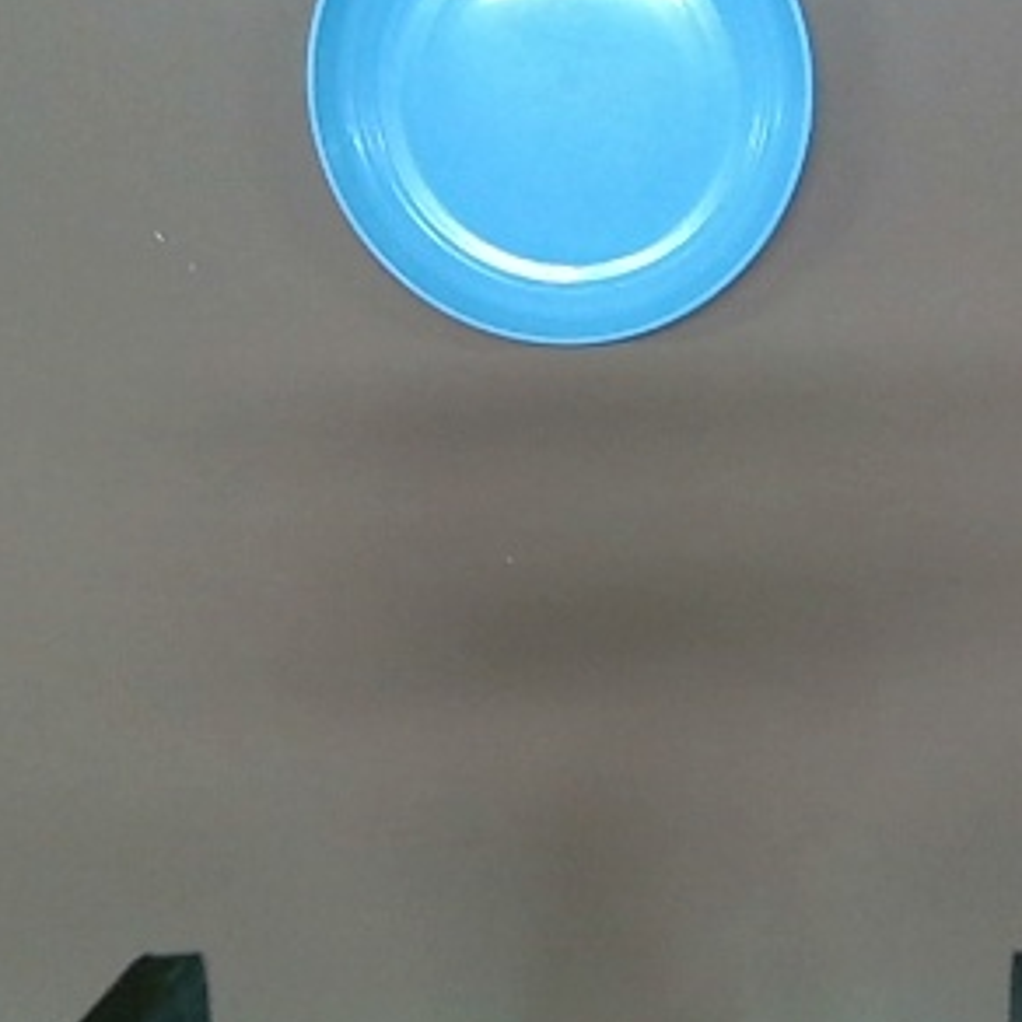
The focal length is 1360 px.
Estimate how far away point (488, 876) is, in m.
0.659
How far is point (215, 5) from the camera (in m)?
0.540
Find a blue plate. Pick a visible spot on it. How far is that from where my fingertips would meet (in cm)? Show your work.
Where the fingertips would meet: at (615, 982), depth ≈ 16.4 cm
Blue plate: at (561, 61), depth ≈ 54.2 cm
Forward = object depth − fingertip depth = 54.2 − 16.4 = 37.8 cm
Right of the fingertips ≈ -4.5 cm
Down from the fingertips ≈ -22.6 cm
Total distance = √(forward² + right² + down²) = √(37.8² + (-4.5)² + (-22.6)²) = 44.3 cm
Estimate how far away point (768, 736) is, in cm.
63.9
